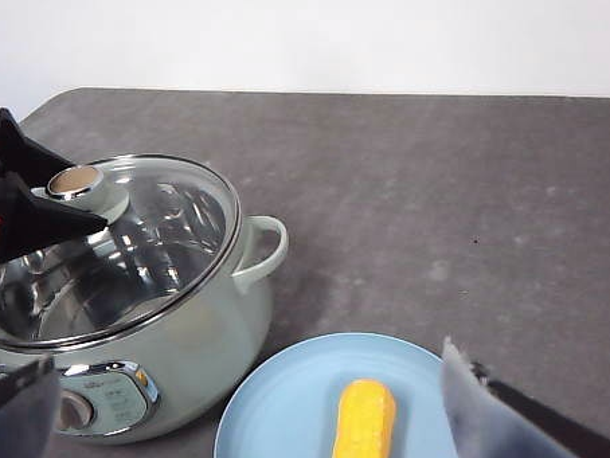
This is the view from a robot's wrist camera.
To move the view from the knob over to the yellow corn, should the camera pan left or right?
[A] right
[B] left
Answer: [A]
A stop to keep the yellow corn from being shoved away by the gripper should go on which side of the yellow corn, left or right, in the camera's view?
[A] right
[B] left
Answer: [A]
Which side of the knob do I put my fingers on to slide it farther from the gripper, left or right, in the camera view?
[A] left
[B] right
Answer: [B]
